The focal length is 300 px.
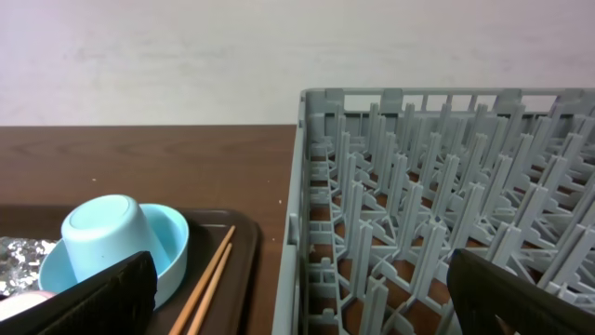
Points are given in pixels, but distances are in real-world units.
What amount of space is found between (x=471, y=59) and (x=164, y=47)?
0.557 meters

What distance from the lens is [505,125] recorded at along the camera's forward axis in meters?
0.413

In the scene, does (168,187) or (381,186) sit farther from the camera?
(168,187)

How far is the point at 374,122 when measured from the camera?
1.566 feet

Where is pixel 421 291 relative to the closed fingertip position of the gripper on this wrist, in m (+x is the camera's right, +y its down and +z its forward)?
(0.107, 0.071, 0.158)

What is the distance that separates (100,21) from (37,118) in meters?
0.268

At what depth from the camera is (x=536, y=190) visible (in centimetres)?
26.8

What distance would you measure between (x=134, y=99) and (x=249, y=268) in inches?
18.42

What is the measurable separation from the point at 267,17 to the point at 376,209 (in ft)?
1.237

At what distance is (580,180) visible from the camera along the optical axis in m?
0.408

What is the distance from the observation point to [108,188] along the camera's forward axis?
1.418 feet

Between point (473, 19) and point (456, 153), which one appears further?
point (473, 19)

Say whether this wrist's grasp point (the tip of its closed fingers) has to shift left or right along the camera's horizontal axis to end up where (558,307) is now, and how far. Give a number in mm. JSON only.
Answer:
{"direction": "right", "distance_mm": 53}

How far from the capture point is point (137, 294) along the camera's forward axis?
8.5 cm

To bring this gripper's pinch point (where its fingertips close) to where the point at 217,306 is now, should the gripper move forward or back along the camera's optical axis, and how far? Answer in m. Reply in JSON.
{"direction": "forward", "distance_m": 0.172}

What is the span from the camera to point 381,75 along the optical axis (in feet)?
1.831

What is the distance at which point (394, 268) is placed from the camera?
277mm

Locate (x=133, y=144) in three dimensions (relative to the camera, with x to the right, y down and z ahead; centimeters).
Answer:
(-29.7, -4.0, 55.2)

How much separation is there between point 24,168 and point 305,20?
0.524 metres

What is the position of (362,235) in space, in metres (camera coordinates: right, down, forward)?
(0.051, 0.053, 0.230)

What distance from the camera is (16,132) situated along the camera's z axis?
23.90 inches

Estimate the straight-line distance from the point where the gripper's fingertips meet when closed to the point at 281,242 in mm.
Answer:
247

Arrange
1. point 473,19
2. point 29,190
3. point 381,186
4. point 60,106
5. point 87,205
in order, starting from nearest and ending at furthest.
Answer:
point 87,205
point 381,186
point 29,190
point 473,19
point 60,106

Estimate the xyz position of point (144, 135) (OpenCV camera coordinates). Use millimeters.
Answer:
(-291, -60, 583)

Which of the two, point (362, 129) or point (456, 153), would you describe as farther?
point (362, 129)

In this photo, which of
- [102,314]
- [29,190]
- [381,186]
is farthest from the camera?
[29,190]

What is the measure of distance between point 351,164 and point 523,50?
0.448 meters
